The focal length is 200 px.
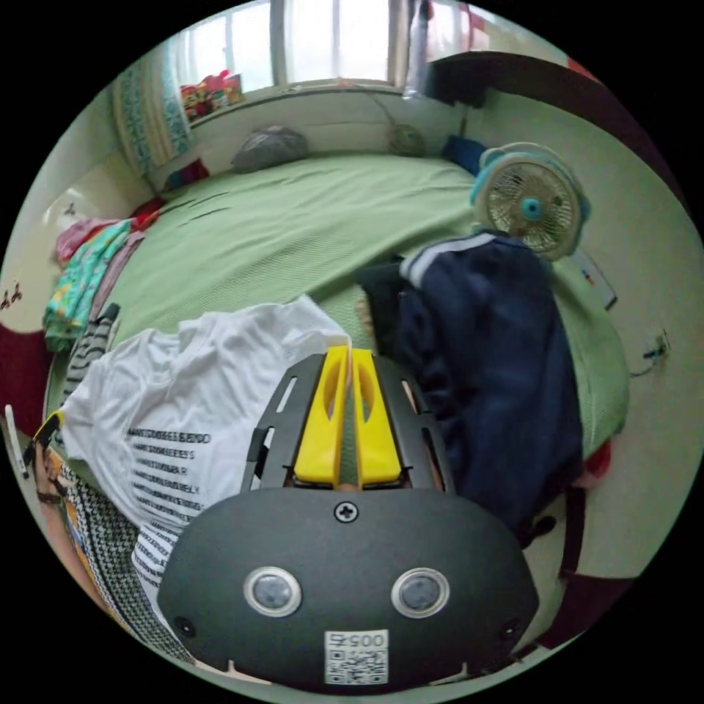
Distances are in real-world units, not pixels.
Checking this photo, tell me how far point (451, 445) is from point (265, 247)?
0.444 metres

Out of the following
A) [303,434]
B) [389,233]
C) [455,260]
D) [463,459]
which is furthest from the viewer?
[389,233]

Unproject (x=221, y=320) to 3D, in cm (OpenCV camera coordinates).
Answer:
(-21.0, -5.6, 28.1)

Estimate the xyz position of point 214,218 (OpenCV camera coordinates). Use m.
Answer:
(-0.435, -0.427, 0.466)

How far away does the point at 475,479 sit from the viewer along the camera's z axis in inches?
3.71

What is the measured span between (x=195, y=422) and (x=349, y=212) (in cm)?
51.9

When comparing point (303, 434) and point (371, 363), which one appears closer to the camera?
point (303, 434)

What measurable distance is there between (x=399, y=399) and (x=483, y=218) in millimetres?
479

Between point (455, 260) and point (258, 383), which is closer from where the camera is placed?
point (455, 260)

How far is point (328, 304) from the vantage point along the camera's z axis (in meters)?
0.294

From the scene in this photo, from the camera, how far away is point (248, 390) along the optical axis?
24.2 centimetres

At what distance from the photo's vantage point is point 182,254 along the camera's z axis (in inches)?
15.16

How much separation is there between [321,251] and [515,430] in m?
0.389

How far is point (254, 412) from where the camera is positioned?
0.232 metres

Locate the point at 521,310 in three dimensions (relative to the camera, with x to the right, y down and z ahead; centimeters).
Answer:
(17.3, -4.6, 16.6)

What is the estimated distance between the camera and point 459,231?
382 millimetres

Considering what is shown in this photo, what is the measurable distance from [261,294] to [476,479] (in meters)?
0.363

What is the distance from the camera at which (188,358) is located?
24.5 centimetres

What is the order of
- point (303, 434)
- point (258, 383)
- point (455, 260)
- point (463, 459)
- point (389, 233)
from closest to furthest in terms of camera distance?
point (303, 434) < point (463, 459) < point (455, 260) < point (258, 383) < point (389, 233)

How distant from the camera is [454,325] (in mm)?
127

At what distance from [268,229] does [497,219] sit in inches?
20.21

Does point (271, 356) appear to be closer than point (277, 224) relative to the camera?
Yes

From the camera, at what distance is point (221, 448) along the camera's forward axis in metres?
0.212
